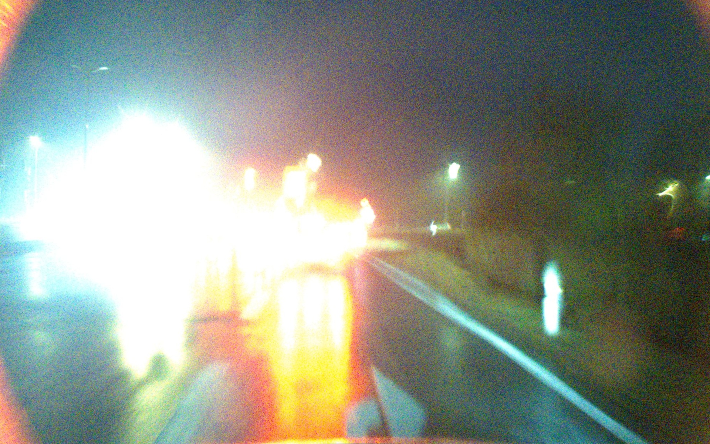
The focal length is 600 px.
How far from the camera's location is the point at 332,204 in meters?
68.0

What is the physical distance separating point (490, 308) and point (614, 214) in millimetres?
4548

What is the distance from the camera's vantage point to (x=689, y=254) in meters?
9.92

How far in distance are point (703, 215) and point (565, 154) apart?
6607 millimetres

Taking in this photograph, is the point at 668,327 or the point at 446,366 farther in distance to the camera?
the point at 668,327

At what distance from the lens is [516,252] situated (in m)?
17.1

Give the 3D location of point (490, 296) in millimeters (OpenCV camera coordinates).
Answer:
(2559, 1464, 11729)

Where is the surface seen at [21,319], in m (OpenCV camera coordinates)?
(-4.86, 1.38, 8.55)

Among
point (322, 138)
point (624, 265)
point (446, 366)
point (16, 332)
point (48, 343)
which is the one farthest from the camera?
point (322, 138)

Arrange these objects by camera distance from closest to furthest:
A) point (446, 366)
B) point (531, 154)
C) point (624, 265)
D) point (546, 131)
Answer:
point (446, 366) → point (624, 265) → point (531, 154) → point (546, 131)

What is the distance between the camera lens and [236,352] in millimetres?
6637

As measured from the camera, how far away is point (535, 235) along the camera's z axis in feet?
51.1

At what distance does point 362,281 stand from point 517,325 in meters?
6.20

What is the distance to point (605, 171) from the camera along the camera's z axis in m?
15.8

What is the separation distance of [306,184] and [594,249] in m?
57.5

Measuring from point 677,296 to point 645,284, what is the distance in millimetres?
1126

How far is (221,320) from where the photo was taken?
8.72 meters

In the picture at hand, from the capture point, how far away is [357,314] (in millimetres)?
9496

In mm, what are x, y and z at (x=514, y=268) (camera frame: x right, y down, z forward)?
(4269, 1309, 16568)

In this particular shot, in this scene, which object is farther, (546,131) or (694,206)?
(546,131)

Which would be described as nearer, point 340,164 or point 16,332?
point 16,332

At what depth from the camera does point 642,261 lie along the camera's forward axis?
11.1 metres

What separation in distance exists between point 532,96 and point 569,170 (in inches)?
181
